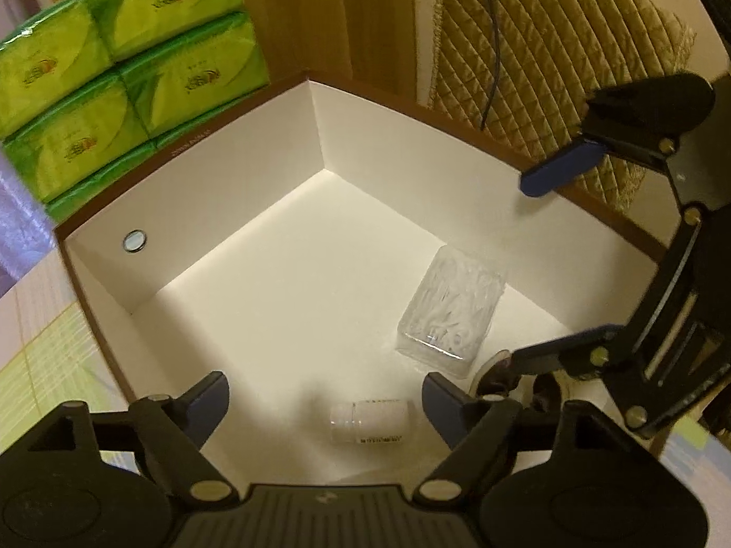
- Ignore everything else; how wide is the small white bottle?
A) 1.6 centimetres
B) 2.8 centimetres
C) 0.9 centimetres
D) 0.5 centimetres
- B)
